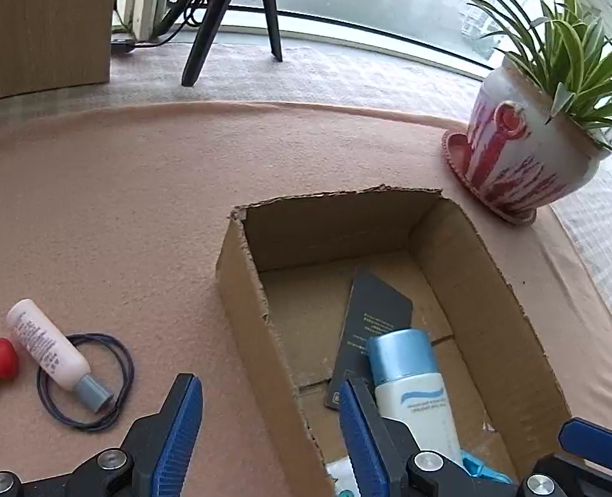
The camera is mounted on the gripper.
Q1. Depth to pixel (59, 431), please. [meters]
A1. 0.153 m

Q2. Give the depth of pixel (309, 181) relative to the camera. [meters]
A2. 0.321 m

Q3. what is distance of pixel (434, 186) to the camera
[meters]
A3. 0.388 m

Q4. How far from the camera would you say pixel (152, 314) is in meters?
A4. 0.210 m

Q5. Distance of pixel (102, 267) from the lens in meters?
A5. 0.214 m

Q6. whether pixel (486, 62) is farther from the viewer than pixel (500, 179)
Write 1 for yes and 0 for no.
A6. 1

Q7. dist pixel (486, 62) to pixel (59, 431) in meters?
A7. 0.941 m

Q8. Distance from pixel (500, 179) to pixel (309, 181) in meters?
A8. 0.208 m

